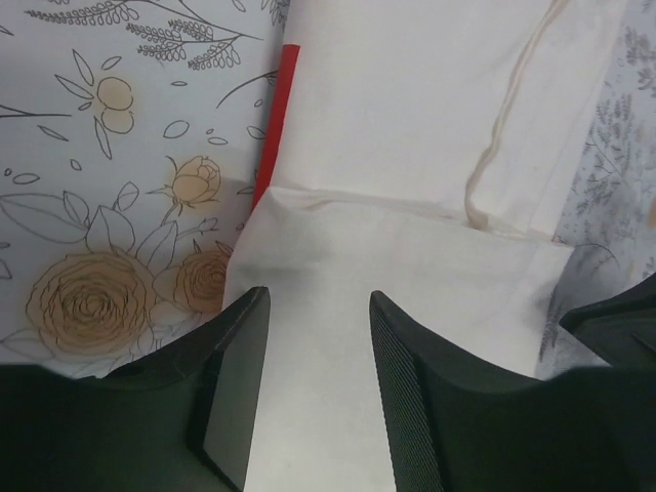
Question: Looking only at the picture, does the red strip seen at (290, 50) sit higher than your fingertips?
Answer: yes

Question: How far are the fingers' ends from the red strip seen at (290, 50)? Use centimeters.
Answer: 9.4

